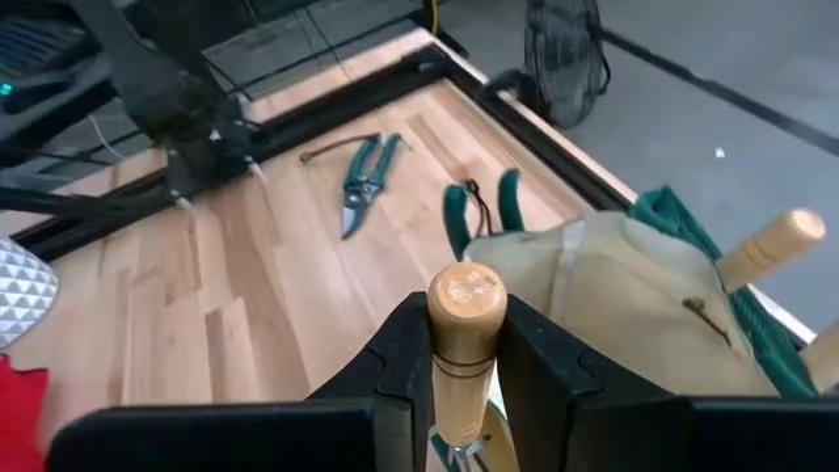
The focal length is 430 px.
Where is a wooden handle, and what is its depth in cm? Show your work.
Position in the image: (781, 241)
Edges: (760, 230), (779, 265)
Size in the image = √((779 − 760)² + (265 − 230)²) = 40 px
Real size ≈ 1.8 cm
Depth = focal length × real size ÷ size in the image = 430 × 1.8 ÷ 40 = 19.4 cm
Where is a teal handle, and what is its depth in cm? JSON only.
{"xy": [380, 171], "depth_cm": 53.1}
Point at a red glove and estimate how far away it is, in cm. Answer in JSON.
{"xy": [21, 384], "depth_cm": 39.5}
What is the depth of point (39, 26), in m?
0.938
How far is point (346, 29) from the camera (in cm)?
292.1
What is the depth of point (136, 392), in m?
0.408
